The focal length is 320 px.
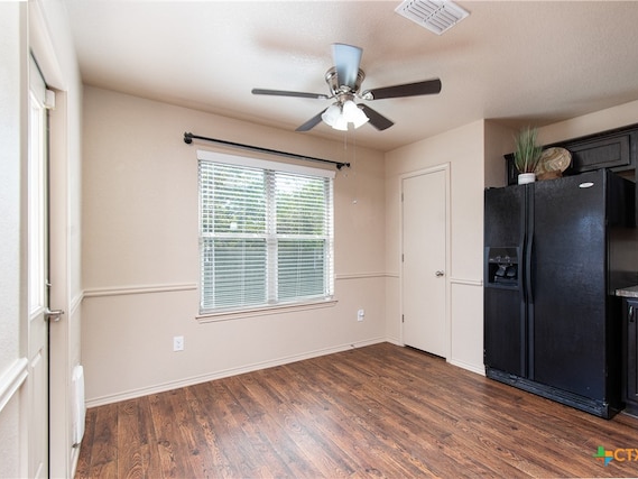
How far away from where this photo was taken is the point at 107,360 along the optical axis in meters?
2.71

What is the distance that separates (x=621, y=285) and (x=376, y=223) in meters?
2.53

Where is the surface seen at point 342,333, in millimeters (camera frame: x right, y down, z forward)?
(299, 1161, 3996)

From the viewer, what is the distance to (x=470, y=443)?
208 cm

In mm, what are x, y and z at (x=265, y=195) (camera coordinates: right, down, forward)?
(-566, -468, 3481)

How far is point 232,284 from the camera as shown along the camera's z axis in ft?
10.9

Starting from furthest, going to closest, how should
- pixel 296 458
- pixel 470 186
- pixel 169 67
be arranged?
pixel 470 186 → pixel 169 67 → pixel 296 458

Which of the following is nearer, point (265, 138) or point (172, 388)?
point (172, 388)

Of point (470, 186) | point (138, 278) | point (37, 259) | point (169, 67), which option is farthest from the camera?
point (470, 186)

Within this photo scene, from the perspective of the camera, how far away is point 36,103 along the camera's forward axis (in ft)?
5.34

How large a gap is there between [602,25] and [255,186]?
2.89 metres

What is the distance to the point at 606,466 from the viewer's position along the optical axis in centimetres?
183

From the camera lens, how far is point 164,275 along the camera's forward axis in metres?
2.95

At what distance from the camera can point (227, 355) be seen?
3241 millimetres

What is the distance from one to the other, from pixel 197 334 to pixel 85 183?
1583mm

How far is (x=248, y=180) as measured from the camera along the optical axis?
3378 mm

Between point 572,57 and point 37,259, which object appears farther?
point 572,57

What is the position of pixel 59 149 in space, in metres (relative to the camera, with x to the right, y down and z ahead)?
(-1.40, -0.49, 1.81)

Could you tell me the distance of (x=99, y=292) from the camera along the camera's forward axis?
2.67 meters

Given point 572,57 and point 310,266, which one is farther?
point 310,266

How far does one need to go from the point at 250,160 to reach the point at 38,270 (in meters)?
2.05

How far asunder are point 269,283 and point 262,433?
1549 millimetres

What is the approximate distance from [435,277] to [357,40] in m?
2.65
